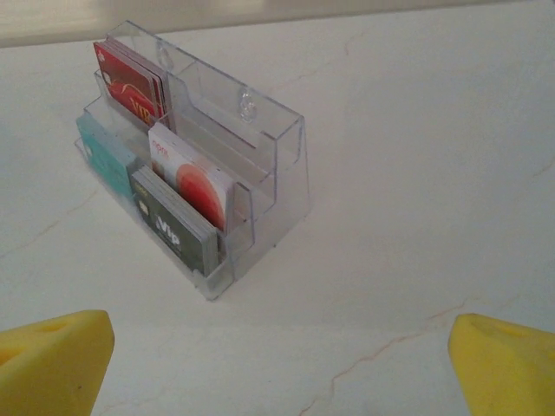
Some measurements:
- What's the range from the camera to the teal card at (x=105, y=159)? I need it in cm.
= 27.2
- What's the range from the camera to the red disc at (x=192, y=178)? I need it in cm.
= 21.9
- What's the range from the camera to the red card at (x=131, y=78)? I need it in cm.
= 24.8
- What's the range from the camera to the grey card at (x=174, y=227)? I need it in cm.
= 22.4
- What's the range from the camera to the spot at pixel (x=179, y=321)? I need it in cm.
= 23.2
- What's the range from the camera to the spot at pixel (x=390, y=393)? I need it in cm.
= 19.3
